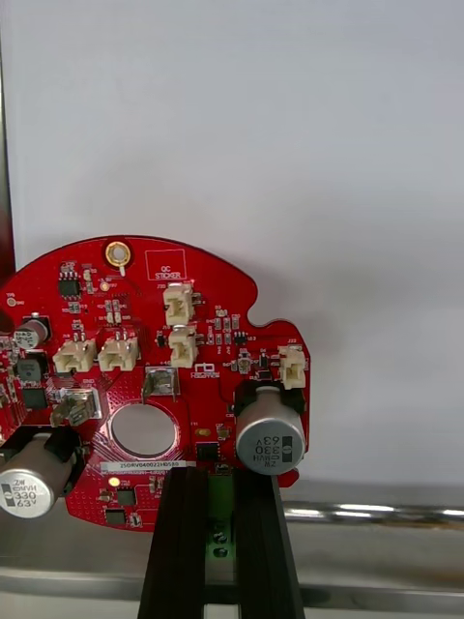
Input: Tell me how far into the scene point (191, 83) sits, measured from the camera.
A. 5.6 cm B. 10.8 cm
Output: B
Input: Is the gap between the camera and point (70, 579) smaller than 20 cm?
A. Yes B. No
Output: A
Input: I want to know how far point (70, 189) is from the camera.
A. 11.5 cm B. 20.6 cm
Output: A
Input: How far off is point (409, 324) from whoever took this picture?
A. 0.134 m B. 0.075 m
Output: A
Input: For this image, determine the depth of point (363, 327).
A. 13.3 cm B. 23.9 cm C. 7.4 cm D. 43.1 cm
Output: A
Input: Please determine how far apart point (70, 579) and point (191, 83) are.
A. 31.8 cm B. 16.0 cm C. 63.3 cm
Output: B
